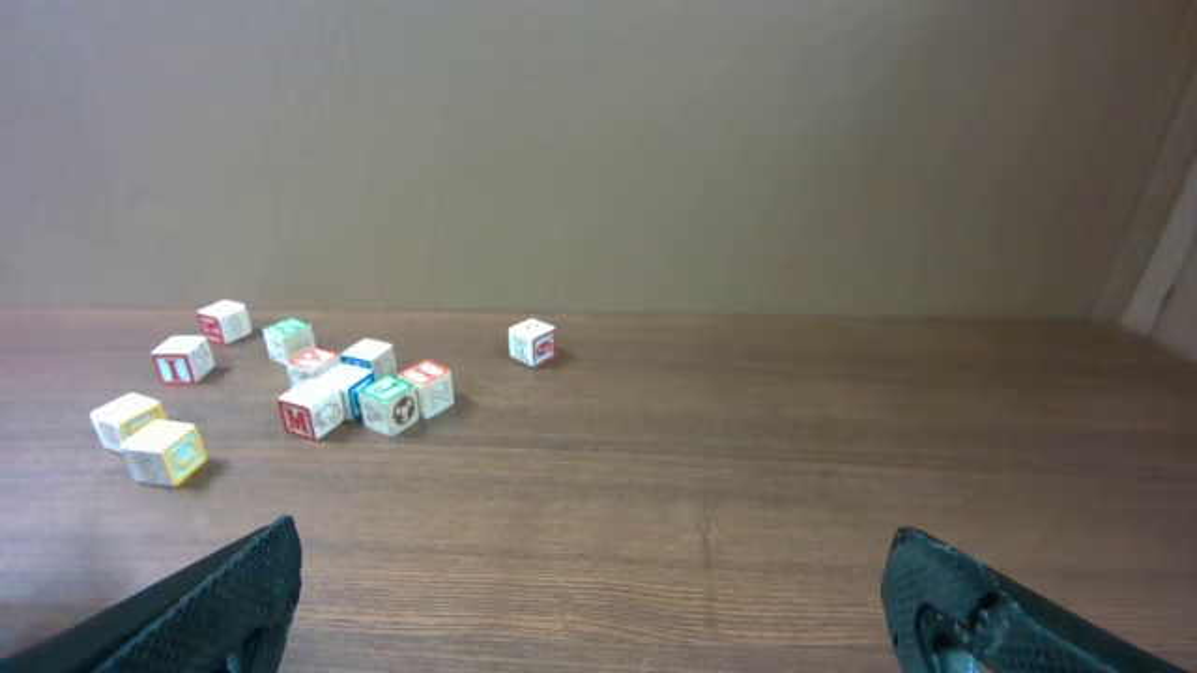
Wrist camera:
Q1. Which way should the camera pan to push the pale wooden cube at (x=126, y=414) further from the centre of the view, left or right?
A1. Right

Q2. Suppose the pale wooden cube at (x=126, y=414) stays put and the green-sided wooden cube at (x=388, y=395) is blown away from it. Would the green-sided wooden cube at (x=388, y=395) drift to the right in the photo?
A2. Yes

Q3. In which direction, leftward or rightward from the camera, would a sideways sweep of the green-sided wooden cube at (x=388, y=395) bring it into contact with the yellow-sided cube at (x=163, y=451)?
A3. Leftward

